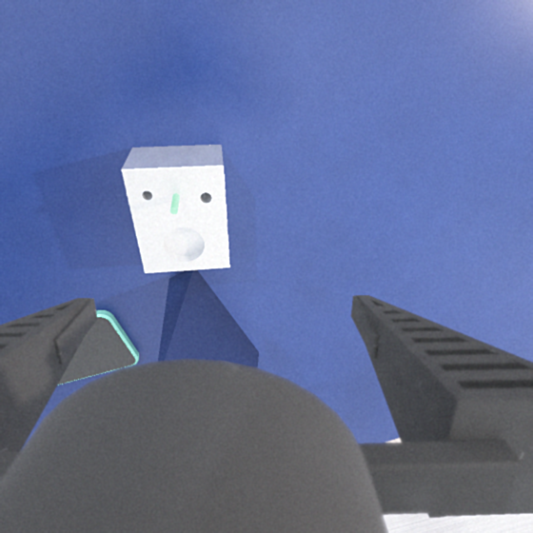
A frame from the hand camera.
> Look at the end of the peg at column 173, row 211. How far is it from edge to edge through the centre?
0.2 inches
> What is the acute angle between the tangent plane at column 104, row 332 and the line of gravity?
90 deg
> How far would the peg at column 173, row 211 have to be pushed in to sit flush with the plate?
0.8 inches
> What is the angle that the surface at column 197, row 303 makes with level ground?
78 deg
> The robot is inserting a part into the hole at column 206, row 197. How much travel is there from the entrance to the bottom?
0.6 inches
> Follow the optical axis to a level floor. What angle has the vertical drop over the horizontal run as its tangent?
54 deg
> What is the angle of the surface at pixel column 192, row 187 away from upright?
90 deg
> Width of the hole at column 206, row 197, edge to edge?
0.3 inches
